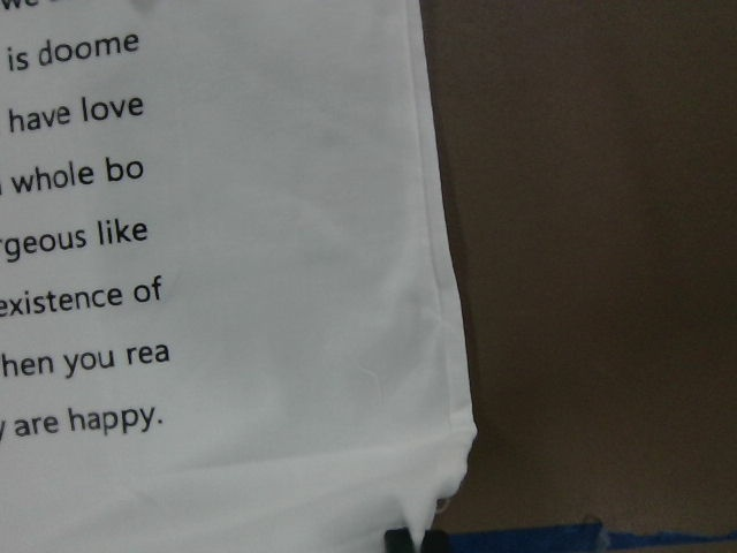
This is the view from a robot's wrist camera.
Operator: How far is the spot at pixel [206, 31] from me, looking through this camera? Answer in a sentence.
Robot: The distance from the camera to the spot at pixel [206, 31] is 189 millimeters.
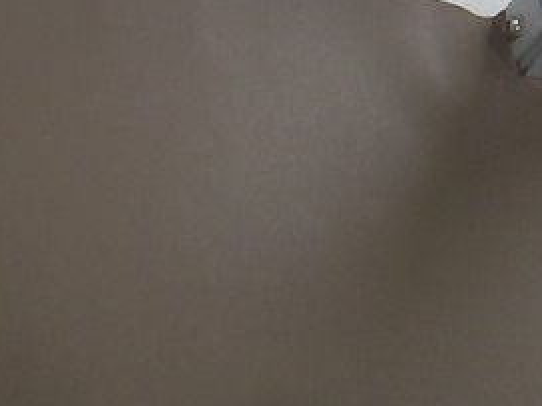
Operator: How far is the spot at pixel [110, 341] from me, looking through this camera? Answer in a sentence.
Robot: The distance from the camera to the spot at pixel [110, 341] is 272 millimeters.
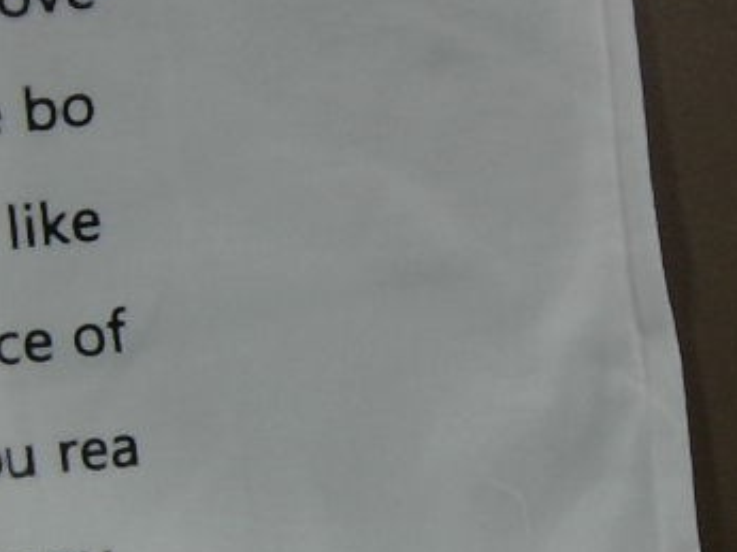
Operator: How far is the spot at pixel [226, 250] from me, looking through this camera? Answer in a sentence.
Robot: The distance from the camera to the spot at pixel [226, 250] is 197 millimeters.
